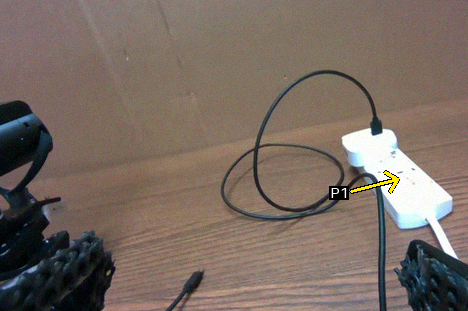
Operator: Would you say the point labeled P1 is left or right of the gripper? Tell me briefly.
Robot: Easy: right.
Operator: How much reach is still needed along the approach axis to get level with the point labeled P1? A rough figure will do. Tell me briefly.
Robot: Estimated 9 in.
